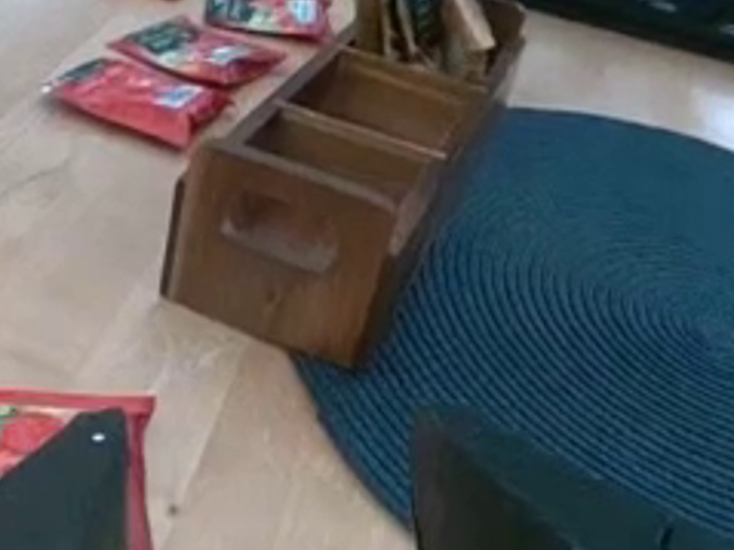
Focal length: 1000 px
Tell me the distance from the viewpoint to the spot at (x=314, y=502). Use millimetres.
302 millimetres, roughly.
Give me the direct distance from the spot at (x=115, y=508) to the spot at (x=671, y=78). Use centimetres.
Just about 65.9 centimetres.
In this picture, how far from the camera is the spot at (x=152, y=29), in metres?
The spot at (x=152, y=29) sits about 0.531 metres away.
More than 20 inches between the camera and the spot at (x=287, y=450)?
No.
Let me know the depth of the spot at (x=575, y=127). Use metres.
Close to 0.567 metres.
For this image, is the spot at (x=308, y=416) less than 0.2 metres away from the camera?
No.
